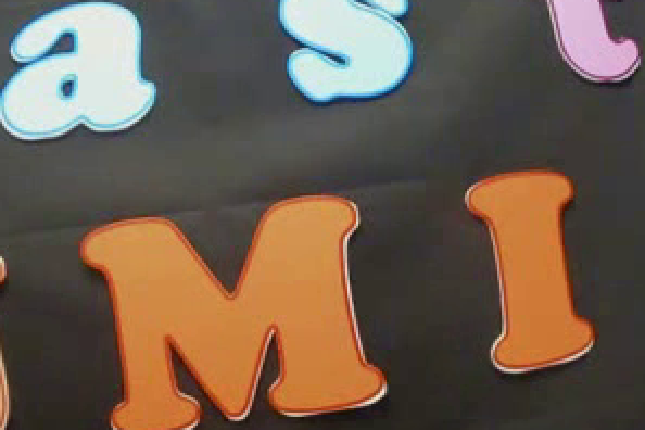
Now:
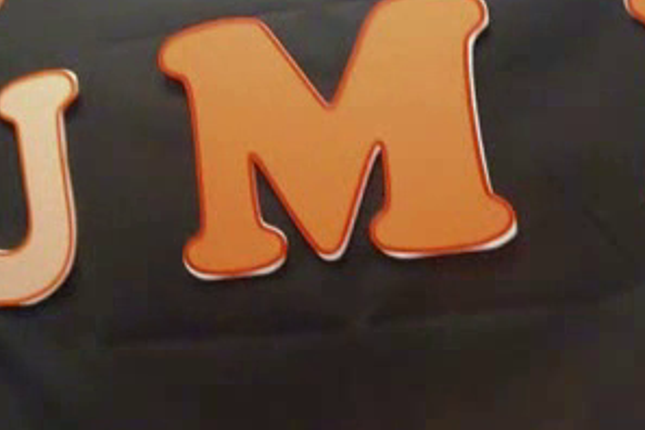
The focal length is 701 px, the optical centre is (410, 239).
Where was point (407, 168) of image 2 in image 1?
[297, 346]
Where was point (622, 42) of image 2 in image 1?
[464, 233]
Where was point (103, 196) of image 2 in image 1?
[31, 367]
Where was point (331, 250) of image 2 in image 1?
[237, 413]
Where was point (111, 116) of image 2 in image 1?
[36, 297]
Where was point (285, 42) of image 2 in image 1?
[192, 240]
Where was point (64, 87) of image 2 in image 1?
out of view
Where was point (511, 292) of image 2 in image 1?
out of view
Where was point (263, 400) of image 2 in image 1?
out of view
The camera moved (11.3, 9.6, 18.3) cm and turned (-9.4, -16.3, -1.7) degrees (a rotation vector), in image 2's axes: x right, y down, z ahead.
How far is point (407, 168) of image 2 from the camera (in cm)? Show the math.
In image 1: (297, 346)
Lens distortion: too large to triangulate
Estimated depth ≈ 77.3 cm
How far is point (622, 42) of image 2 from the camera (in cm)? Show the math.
In image 1: (464, 233)
Lens distortion: too large to triangulate
Estimated depth ≈ 75.1 cm
